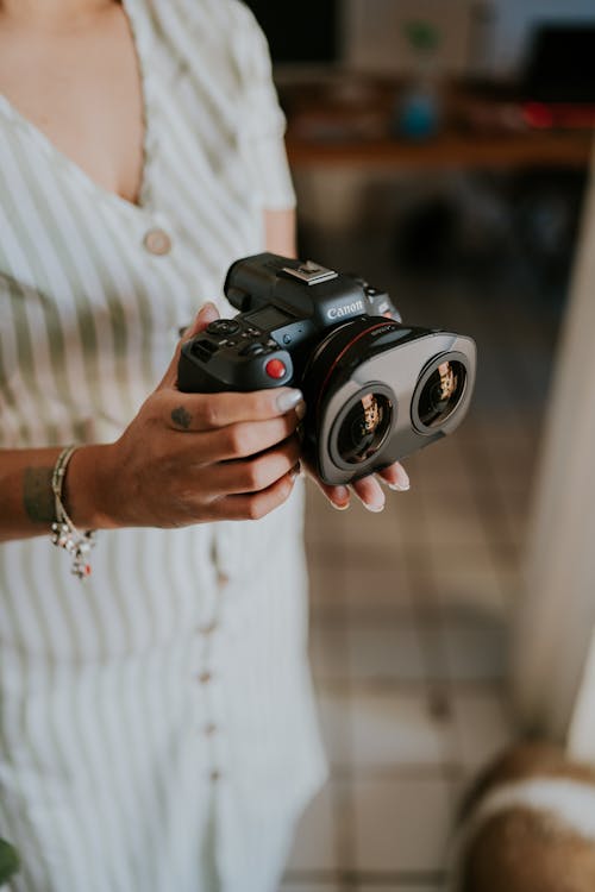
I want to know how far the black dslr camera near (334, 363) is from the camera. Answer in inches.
Around 26.5in.
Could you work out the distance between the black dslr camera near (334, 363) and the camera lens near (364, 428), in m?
Just about 0.044m.
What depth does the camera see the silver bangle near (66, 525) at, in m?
Roughly 0.721m.
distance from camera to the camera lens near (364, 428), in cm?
Depth: 69.3cm.
